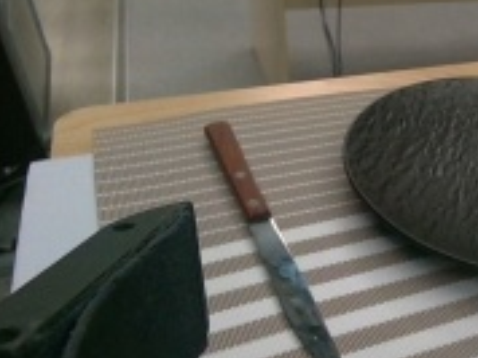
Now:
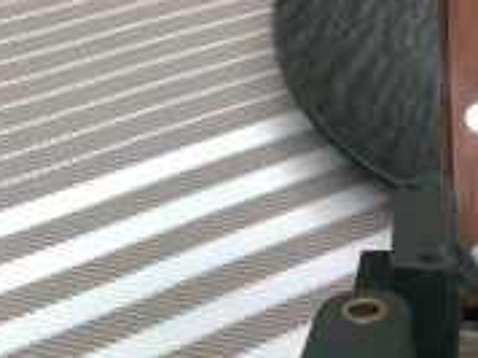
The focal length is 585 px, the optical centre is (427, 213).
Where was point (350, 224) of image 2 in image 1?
[396, 286]
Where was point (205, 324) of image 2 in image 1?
[285, 344]
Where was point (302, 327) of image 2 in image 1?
[359, 350]
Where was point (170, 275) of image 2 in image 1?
[259, 312]
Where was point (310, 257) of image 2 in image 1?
[366, 305]
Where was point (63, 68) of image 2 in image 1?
[186, 182]
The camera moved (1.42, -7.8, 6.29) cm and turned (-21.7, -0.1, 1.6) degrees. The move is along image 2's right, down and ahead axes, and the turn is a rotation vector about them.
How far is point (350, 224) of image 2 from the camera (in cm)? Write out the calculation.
In image 1: (396, 286)
Lens distortion: small
Corrected for the turn = (396, 286) rotated by (21.7, 0.1, -1.6) degrees = (395, 62)
Shift in y = 62 - 224 = -162 px
Pixels from centre = 62 - 213 = -151 px
Depth = (focal length * move down - pixels from centre * move ahead) / shift = (585 * (-7.8) - (-151) * 6.29) / (-162) = (-4563 - (-949.79)) / (-162) = -3613.21 / (-162) = 22.3 cm
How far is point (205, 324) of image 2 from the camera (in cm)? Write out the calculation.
In image 1: (285, 344)
Lens distortion: small
Corrected for the turn = (285, 344) rotated by (21.7, 0.1, -1.6) degrees = (288, 123)
Shift in y = 123 - 324 = -201 px
Pixels from centre = 123 - 213 = -90 px
Depth = (focal length * move down - pixels from centre * move ahead) / shift = (585 * (-7.8) - (-90) * 6.29) / (-201) = (-4563 - (-566.1)) / (-201) = -3996.9 / (-201) = 19.9 cm
